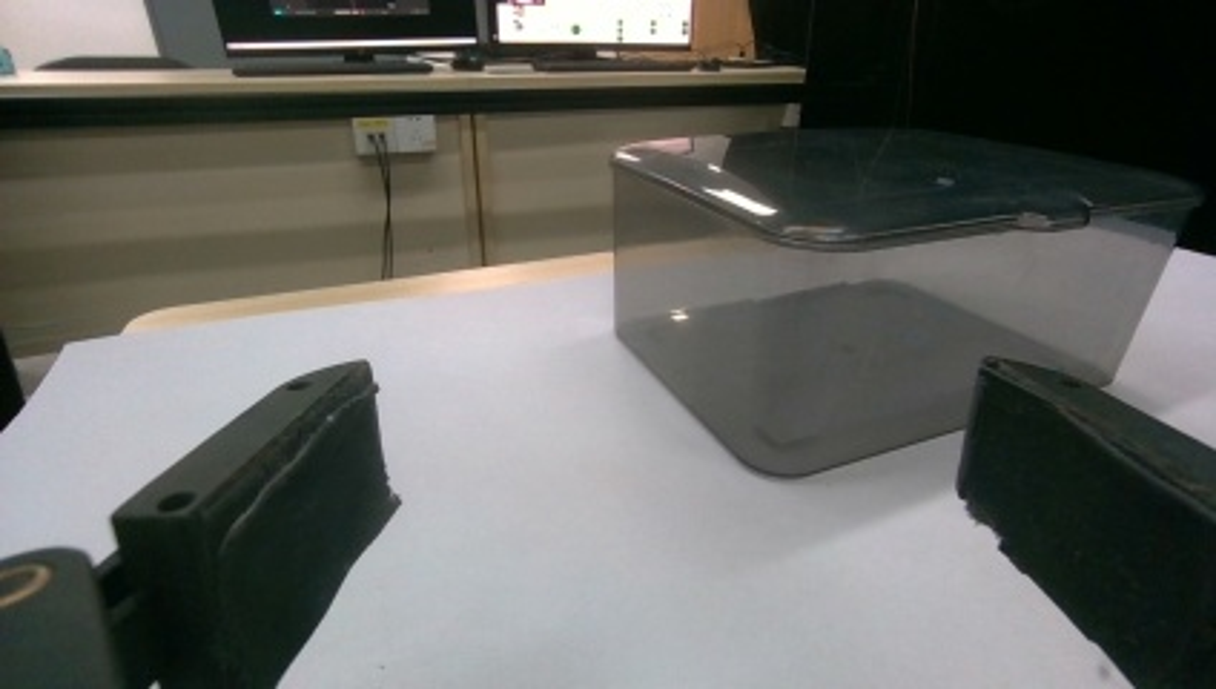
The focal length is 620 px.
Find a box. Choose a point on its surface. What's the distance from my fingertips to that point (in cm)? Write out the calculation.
Where the fingertips would meet: pixel (662, 386), depth: about 11.4 cm
Box: pixel (887, 282), depth: about 21.8 cm
Ahead = object depth - fingertip depth = 21.8 - 11.4 = 10.4 cm
Right of the fingertips: about 8.8 cm
Down from the fingertips: about -2.9 cm
Straight-line distance = sqrt(ahead^2 + right^2 + down^2) = sqrt(10.4^2 + 8.8^2 + (-2.9)^2) = 13.9 cm
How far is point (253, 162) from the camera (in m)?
1.260
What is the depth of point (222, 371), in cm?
32.0
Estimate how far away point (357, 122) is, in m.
1.283
